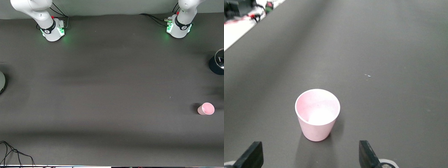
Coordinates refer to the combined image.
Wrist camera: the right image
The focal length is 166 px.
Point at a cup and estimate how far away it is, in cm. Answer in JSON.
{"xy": [317, 114], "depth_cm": 34.0}
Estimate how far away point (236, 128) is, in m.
0.328
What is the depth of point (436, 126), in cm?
35.8
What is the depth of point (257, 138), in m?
0.318
